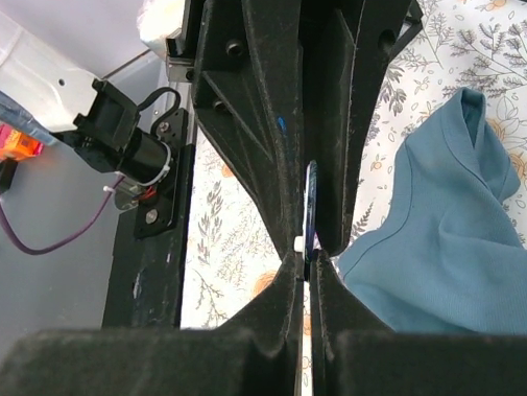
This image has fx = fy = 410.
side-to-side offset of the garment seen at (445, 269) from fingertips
96 mm right
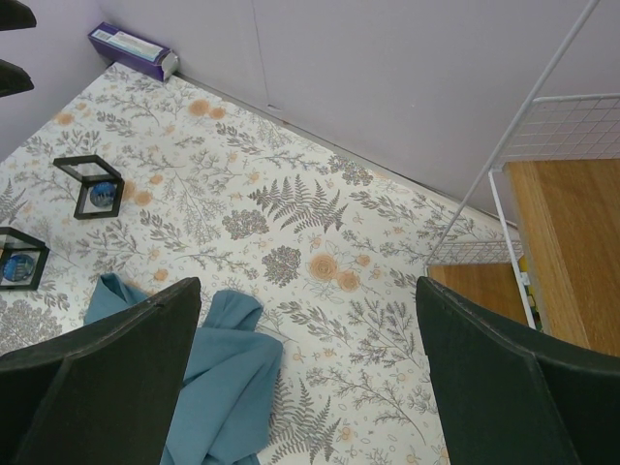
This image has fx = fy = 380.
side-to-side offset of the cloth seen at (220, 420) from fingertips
97 mm left
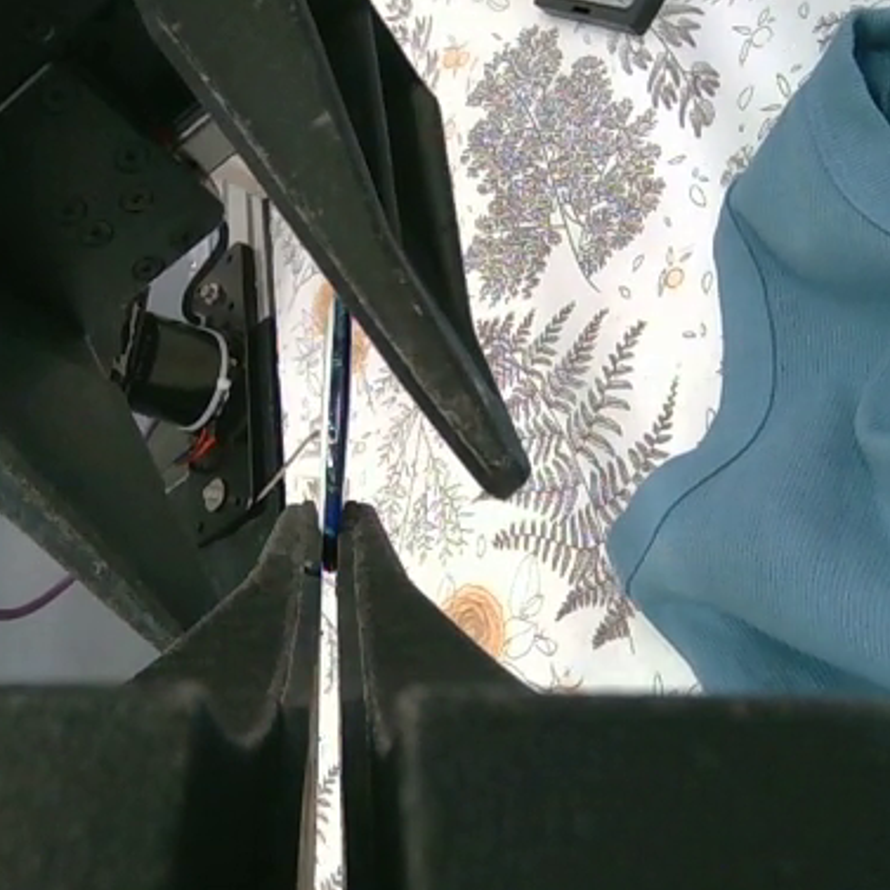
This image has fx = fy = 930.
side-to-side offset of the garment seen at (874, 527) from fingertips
137 mm right
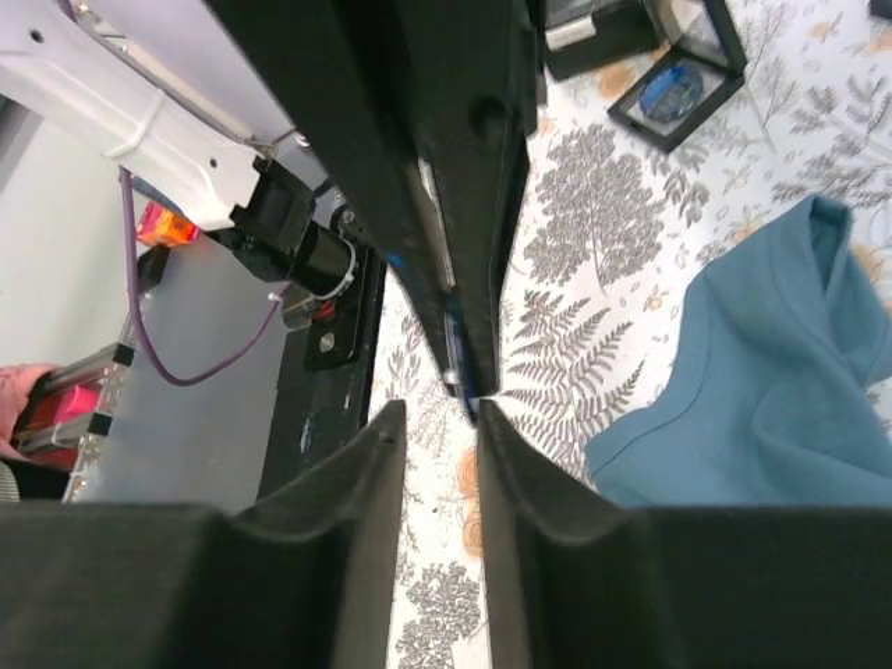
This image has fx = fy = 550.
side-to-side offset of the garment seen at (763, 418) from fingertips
155 mm right
